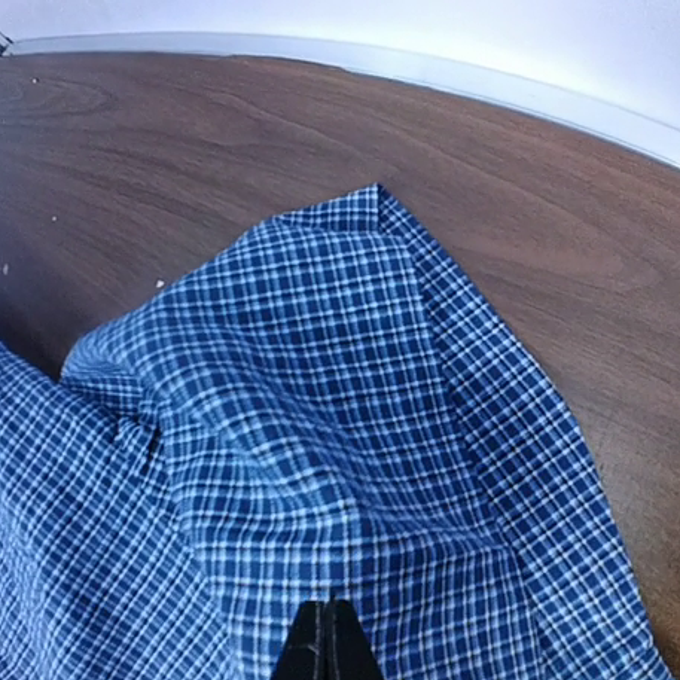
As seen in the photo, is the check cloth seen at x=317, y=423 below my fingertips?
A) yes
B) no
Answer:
B
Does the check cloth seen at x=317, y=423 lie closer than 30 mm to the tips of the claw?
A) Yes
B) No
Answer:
B
